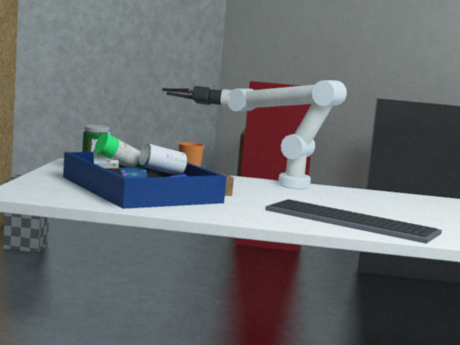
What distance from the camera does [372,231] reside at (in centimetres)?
190.2

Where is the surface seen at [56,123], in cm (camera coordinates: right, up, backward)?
(-115.6, 32.3, -517.5)

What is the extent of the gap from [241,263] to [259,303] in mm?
605

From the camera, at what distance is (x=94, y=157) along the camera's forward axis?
7.134ft

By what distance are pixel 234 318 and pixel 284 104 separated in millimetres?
1138

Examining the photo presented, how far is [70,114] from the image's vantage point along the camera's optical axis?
522.6 centimetres

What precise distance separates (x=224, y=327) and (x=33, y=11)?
2.733 meters

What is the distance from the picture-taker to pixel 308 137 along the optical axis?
2365 millimetres

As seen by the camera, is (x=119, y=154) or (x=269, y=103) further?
(x=269, y=103)

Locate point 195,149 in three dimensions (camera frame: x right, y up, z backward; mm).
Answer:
(-103, 70, -2337)

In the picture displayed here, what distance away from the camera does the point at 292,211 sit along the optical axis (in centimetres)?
200.6

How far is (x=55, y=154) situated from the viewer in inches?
205.29

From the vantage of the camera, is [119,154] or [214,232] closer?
[214,232]

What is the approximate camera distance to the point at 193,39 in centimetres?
571.2

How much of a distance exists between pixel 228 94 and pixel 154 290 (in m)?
1.239

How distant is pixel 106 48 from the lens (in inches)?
208.48

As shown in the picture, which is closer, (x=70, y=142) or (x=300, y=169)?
(x=300, y=169)

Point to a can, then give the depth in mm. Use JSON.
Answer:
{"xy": [163, 159], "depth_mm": 2137}
